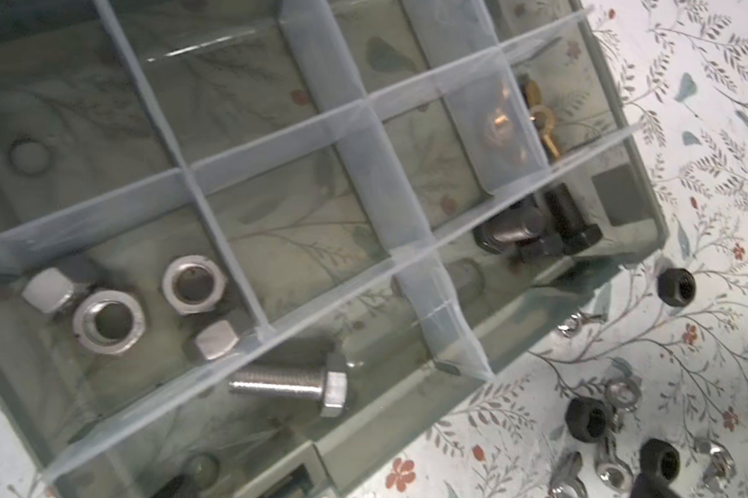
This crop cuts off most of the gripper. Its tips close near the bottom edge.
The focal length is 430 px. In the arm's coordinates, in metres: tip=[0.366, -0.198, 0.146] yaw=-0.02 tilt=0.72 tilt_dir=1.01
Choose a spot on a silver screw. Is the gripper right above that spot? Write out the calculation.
Silver screw: pixel (292, 384)
Going straight down, the gripper lands at: (313, 404)
Offset right in the image ~ -0.009 m
Offset up in the image ~ 0.009 m
Image right, in the arm's axes = (cos(yaw), sin(yaw)) = (cos(-0.02), sin(-0.02)) = (1.000, -0.020)
Image up, in the arm's axes = (-sin(yaw), cos(yaw)) = (0.020, 1.000)
Move = offset right * image right + offset up * image up = -0.009 * (1.000, -0.020) + 0.009 * (0.020, 1.000) = (-0.009, 0.009) m
Goal = tip + move = (0.366, -0.198) + (-0.009, 0.009) = (0.357, -0.189) m
Length of the move = sqrt((-0.009)**2 + 0.009**2) = 0.013 m
Lined up (within 0.02 m)? 0.013 < 0.02, so yes
